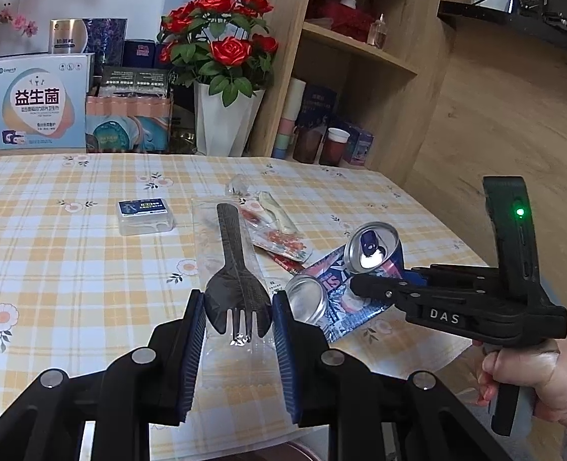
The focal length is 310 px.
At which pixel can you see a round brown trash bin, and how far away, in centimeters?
(304,456), 41.8 centimeters

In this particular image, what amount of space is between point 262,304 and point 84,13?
1.017m

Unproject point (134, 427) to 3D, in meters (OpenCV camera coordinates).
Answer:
(-0.029, 0.042, 0.050)

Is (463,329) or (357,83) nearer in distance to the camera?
(463,329)

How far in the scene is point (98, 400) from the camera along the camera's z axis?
0.195 ft

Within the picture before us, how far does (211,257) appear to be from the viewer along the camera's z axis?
14.5cm

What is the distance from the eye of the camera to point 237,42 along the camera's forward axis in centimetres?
54.0

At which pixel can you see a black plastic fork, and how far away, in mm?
(236, 277), 133 mm

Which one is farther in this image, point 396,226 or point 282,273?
point 396,226

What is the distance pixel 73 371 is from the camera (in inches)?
8.42

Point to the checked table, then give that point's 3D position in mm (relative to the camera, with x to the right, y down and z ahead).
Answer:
[38, 267], at (-293, 49, 287)

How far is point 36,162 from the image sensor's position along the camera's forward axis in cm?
46.8

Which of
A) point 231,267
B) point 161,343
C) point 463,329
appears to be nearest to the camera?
point 161,343

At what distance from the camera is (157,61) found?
2.387 feet

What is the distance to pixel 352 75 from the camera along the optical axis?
103.7cm

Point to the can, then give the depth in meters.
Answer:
(370, 247), 0.268 meters

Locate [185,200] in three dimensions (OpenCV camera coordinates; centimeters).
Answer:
(-16.5, -5.1, 50.3)

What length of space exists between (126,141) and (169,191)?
21.3cm

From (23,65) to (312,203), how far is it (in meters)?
0.736

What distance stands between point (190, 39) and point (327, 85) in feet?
2.091

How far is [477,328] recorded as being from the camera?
0.534ft
